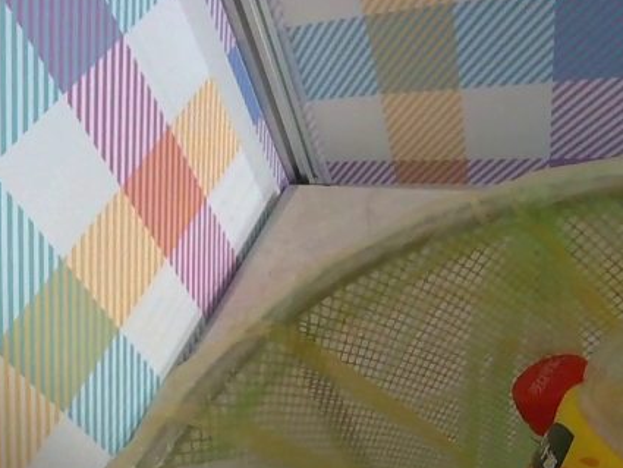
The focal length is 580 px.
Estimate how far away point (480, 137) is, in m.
0.628
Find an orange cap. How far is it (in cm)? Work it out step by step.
Position in the image: (538, 390)
Edges: (523, 417), (567, 353)
Size in the image = √((567 − 523)² + (417 − 353)²) = 78 px
True size ≈ 2.9 cm
Distance from the camera = focal length × true size ÷ size in the image = 580 × 2.9 ÷ 78 = 21.6 cm
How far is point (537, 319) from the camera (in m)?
0.200
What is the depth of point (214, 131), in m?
0.601
